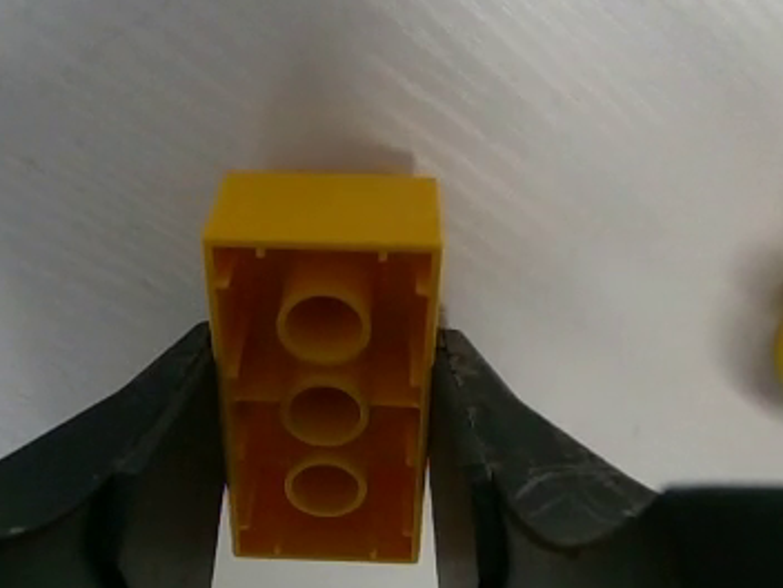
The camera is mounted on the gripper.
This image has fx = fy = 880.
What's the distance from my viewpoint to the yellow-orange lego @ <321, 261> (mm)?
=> Roughly 118 millimetres.
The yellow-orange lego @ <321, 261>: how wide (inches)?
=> About 1.2 inches.
